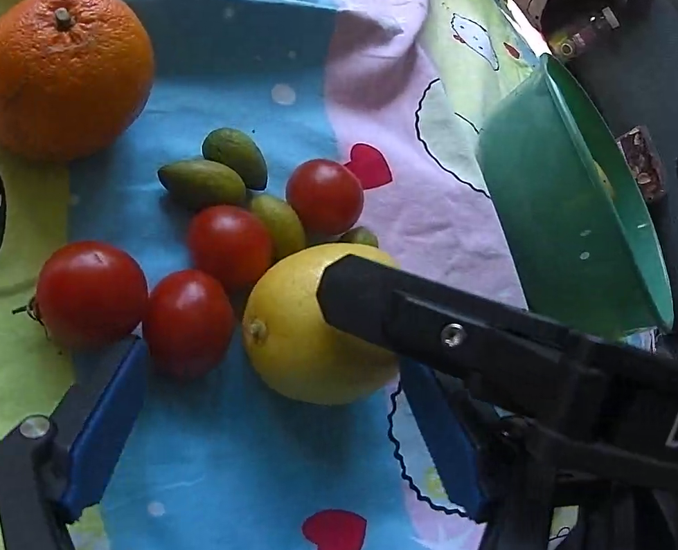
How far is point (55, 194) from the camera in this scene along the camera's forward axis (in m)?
0.12

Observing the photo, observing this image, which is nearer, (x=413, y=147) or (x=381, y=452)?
(x=381, y=452)

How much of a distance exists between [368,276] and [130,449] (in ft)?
0.30

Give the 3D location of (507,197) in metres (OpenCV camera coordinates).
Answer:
(0.094, -0.040, 0.219)

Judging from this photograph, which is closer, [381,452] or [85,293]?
[85,293]

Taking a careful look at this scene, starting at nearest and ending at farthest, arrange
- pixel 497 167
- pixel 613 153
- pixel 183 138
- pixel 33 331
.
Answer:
pixel 33 331 < pixel 183 138 < pixel 497 167 < pixel 613 153

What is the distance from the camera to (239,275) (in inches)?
5.39

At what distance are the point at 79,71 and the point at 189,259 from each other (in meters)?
0.07

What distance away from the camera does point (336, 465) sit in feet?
0.50

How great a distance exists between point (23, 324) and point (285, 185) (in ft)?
0.39

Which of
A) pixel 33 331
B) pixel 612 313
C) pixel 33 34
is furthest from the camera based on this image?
pixel 612 313

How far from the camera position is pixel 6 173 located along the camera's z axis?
0.363 feet

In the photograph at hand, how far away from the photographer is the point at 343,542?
0.14 metres

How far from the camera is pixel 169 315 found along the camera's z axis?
0.376 ft

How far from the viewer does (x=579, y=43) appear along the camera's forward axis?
623mm

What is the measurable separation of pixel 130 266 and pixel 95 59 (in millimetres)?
63

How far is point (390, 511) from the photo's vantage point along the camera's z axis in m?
0.16

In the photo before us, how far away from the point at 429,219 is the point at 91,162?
0.15 meters

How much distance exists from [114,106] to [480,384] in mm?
124

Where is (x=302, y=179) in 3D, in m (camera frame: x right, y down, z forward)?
(-0.014, -0.037, 0.161)

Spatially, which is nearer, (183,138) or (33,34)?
(33,34)

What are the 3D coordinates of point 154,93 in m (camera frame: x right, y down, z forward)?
(-0.077, -0.076, 0.155)

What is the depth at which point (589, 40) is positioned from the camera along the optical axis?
0.61 metres
